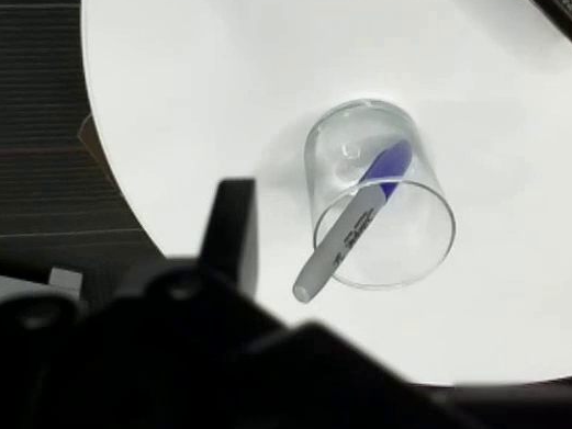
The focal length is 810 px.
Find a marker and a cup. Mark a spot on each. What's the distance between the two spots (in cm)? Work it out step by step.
Marker: at (394, 158), depth ≈ 48.2 cm
Cup: at (384, 218), depth ≈ 49.5 cm
Difference across the image ≈ 3.8 cm
Depth difference = 49.5 - 48.2 = 1.3 cm
Straight-line distance = sqrt(difference across the image^2 + depth difference^2) = sqrt(3.8^2 + 1.3^2) = 4.0 cm
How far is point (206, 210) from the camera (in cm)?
54.7
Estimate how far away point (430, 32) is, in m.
0.491
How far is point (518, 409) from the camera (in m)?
0.093
